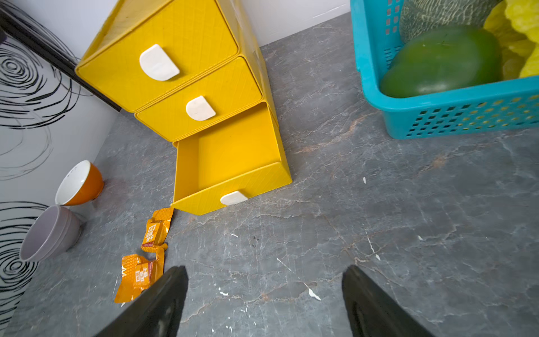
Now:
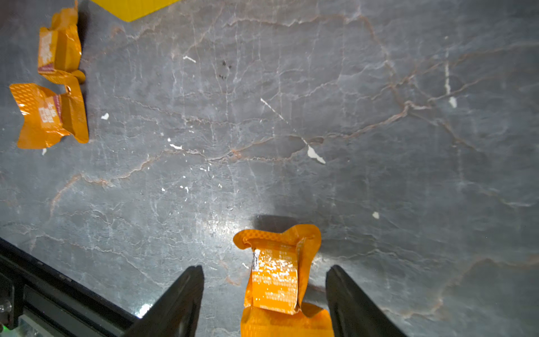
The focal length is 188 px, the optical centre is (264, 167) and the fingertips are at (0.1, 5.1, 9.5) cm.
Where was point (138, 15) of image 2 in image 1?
[206, 212]
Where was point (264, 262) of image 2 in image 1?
out of view
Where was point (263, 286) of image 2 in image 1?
out of view
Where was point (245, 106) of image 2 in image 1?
[268, 263]
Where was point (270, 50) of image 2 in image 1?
[279, 230]
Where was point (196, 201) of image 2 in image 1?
out of view
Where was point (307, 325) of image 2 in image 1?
out of view
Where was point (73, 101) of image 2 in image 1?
[158, 264]
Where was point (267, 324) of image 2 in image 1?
out of view
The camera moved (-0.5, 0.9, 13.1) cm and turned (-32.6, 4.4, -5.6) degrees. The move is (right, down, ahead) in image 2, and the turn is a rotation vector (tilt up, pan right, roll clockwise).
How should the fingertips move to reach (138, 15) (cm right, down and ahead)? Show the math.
Match in image 1: (206, 212)
Lens distortion: small, but non-square pixels can throw off triangulation
Depth ≈ 17.9 cm
Right of the camera ≈ -11.9 cm
Down from the camera ≈ -13.5 cm
From the fingertips = (right, down, depth) - fingertips = (-11.9, -13.5, 17.9) - (0.1, 5.1, 9.5) = (-12.0, -18.6, 8.4) cm
Is that point where the fingertips would close? no
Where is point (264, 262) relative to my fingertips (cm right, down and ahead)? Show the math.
Match in image 1: out of view, so can't triangulate
Depth ≈ 13.3 cm
Right of the camera ≈ 0.0 cm
Down from the camera ≈ 6.2 cm
From the fingertips = (right, down, depth) - fingertips = (0.0, 6.2, 13.3) - (0.1, 5.1, 9.5) = (-0.1, 1.1, 3.8) cm
Is that point where the fingertips would close? no
